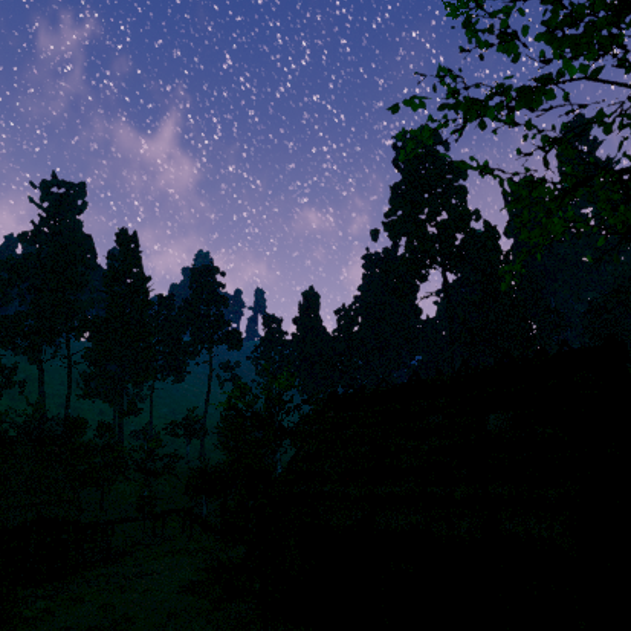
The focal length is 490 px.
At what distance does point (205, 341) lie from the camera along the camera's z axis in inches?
3017

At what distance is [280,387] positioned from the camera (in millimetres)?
49422

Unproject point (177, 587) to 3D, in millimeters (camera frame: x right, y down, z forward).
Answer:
(-6220, 12400, 22688)

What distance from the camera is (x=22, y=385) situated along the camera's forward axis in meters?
59.3

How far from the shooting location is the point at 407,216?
77.3m

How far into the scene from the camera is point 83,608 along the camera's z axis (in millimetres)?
21101

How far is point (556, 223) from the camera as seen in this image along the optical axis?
9.49m

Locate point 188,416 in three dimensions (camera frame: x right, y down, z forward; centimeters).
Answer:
(-1709, 1368, 6756)

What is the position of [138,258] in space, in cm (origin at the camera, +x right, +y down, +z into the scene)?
(-2485, -802, 7059)

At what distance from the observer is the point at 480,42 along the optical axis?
25.2ft

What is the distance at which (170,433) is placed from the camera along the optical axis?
6592cm

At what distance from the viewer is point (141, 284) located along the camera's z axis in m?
69.7
